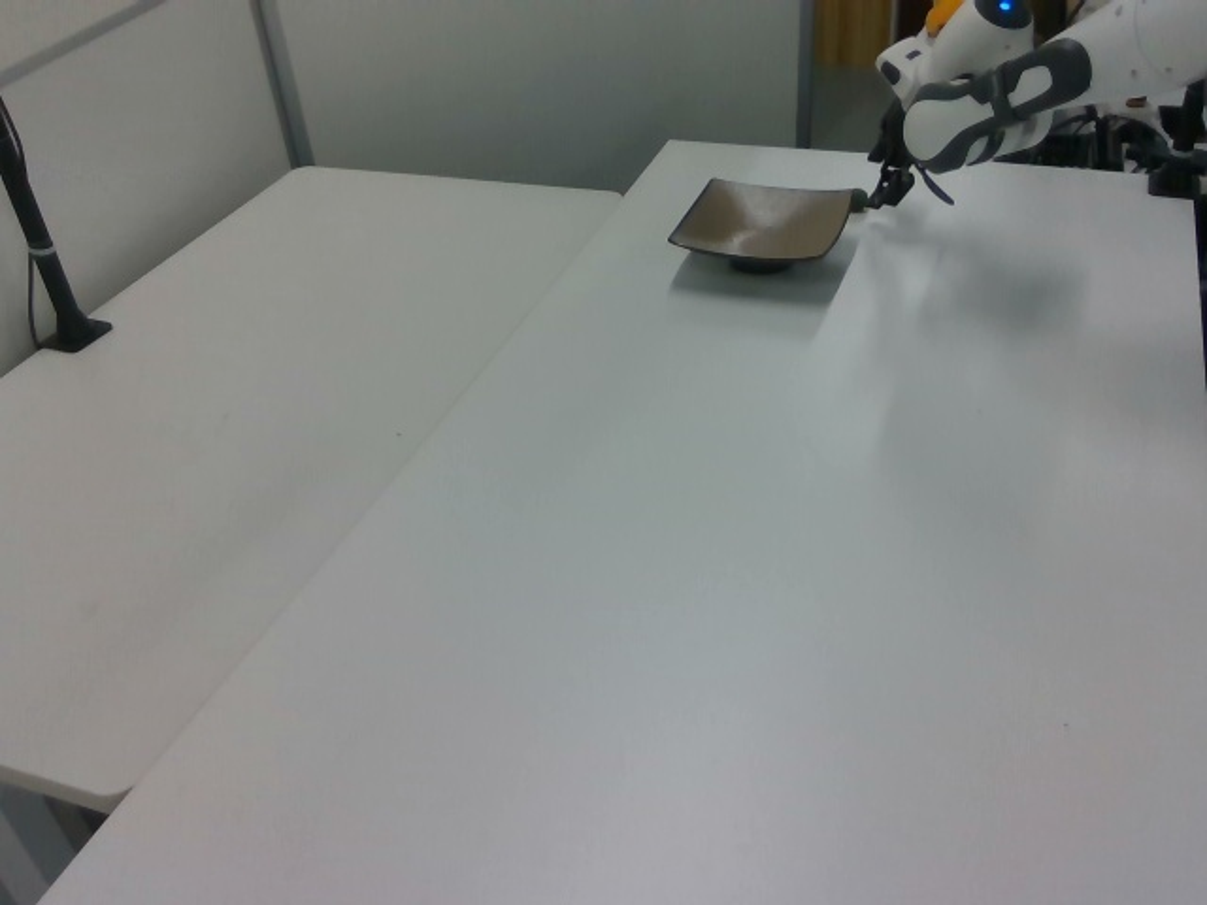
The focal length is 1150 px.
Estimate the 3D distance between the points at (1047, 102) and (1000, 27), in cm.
17.1
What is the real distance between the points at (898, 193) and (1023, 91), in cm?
35.1
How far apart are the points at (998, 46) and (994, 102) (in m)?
0.129
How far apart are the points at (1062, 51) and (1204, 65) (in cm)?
13.2
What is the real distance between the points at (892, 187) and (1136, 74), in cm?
43.2
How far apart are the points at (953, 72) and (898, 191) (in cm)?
20.1
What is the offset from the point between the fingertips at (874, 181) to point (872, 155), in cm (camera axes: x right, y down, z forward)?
-0.1, -3.9, 0.6
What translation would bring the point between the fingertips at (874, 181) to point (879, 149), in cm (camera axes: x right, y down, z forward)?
0.6, -4.4, -0.7
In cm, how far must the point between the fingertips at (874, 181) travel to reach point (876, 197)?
4.9
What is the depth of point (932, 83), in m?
1.402
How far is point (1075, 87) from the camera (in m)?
1.153
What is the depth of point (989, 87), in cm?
122.8
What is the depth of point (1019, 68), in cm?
119.2
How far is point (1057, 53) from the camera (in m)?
1.154
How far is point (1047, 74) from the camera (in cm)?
116.6
